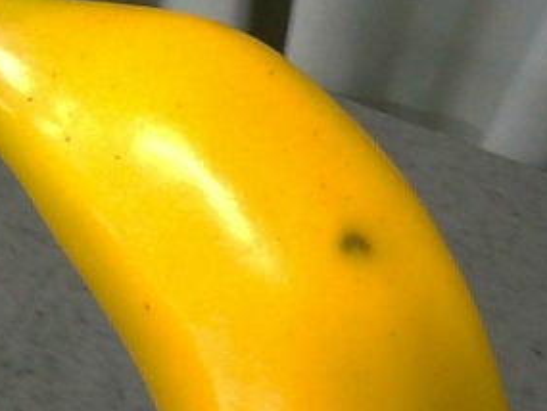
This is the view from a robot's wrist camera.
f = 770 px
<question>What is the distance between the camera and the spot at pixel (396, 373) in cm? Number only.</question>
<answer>7.0</answer>
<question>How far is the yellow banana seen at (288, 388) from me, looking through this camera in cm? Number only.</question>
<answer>6.9</answer>
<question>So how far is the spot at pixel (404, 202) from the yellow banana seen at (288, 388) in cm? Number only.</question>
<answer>2.4</answer>
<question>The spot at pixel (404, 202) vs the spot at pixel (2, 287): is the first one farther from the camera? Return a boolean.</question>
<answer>false</answer>
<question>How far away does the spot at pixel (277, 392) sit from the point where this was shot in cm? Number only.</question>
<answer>6.9</answer>
